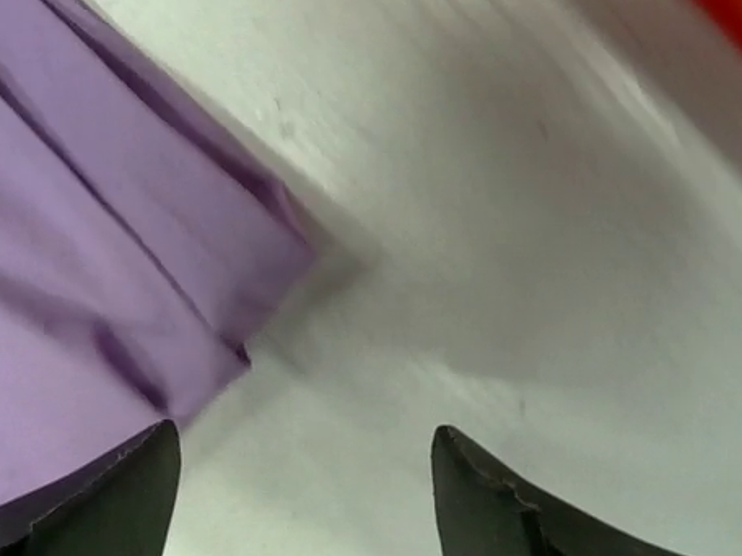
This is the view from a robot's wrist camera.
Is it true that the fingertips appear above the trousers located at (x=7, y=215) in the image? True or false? false
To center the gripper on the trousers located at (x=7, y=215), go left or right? left
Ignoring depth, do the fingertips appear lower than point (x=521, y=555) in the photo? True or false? false
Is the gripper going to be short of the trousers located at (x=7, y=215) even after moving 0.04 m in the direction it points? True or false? true
